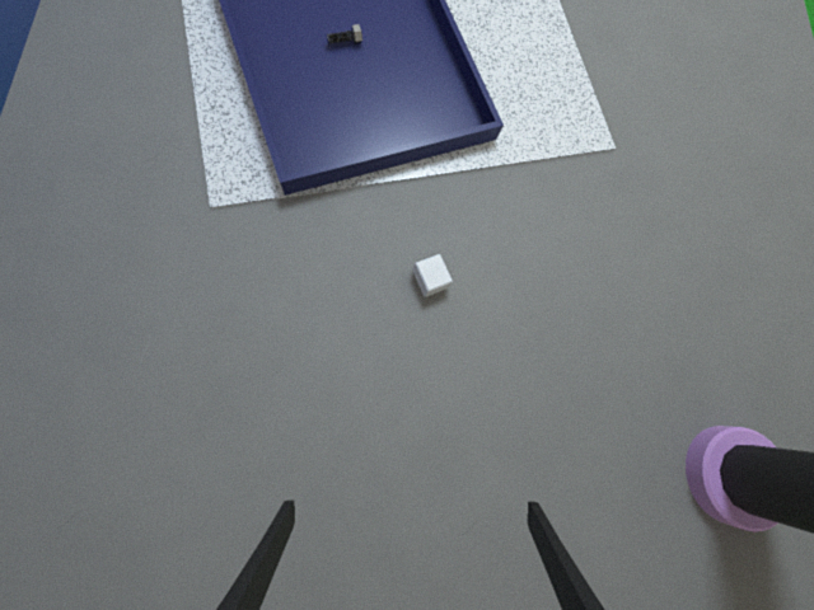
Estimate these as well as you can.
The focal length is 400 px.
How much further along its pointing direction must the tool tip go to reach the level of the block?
10.8 in from the fingertips.
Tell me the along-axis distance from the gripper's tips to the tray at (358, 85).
About 14.1 in along the axis.
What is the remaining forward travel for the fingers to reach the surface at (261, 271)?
11.0 in.
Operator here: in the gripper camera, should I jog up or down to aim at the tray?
Nudge it up.
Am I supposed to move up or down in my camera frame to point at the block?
Up.
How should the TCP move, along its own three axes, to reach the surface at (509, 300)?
Travel 3.9 in right, 1.0 in up and 11.8 in forward.
